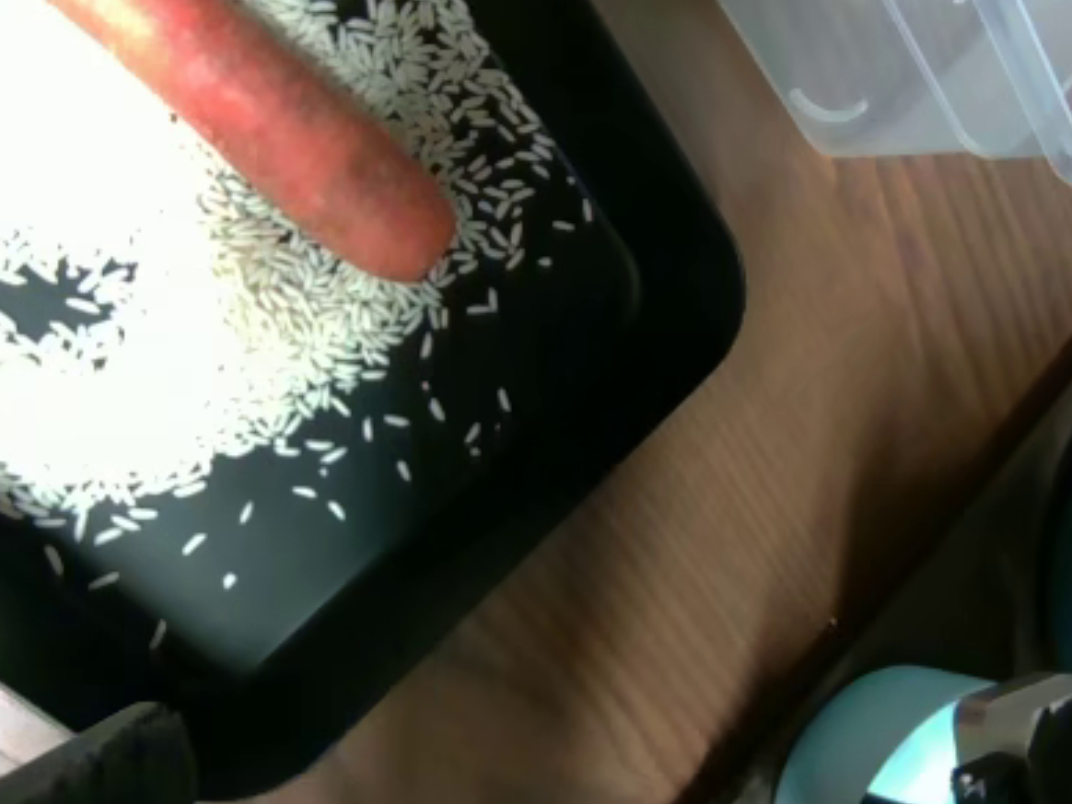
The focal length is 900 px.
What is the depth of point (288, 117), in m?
0.187
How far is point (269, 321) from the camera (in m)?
0.218
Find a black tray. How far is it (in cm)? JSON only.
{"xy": [288, 650], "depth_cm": 23.4}
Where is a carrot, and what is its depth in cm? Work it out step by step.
Pixel: (283, 122)
Endpoints: (187, 120), (268, 29)
Size in pixels = sqrt((268 - 187)^2 + (120 - 29)^2) = 122 px
Physical size: about 2.6 cm
Distance = focal length * physical size / size in pixels = 900 * 2.6 / 122 = 19.2 cm
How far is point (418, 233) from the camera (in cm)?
20.5
